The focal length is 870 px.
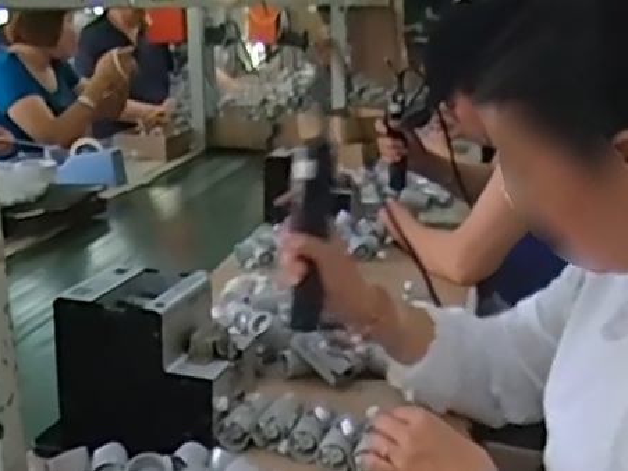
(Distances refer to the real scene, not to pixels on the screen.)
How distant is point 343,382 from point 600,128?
1.724 ft

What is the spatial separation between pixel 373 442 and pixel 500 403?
190 mm

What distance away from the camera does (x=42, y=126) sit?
2816 mm

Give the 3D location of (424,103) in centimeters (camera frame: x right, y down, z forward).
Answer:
(20.7, -24.7, 164.3)

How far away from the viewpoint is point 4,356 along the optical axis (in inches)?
30.28

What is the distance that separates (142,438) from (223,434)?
0.283 ft

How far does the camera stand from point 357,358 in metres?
1.06

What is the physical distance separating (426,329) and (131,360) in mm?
310

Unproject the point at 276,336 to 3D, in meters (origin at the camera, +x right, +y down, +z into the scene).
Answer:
(-0.047, 0.126, 1.088)

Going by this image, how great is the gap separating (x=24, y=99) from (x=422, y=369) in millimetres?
2191

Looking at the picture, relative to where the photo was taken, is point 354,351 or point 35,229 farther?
point 35,229

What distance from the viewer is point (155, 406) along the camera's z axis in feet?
2.96

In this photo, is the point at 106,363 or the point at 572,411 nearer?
the point at 572,411

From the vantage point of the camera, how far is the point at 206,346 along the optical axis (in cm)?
92.9

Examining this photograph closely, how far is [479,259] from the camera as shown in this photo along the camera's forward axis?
1418 millimetres

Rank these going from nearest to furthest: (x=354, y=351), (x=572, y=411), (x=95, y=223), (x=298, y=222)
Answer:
(x=572, y=411), (x=298, y=222), (x=354, y=351), (x=95, y=223)

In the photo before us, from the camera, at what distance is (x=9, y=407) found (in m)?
0.79

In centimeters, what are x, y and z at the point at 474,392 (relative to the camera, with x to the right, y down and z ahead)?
(17.5, 17.2, 95.7)

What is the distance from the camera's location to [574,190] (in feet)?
2.17

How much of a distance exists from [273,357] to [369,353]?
12.1cm

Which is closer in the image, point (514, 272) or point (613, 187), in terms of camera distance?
point (613, 187)

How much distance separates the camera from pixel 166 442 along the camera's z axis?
0.91m

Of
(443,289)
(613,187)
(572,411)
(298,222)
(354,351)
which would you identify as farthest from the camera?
(443,289)
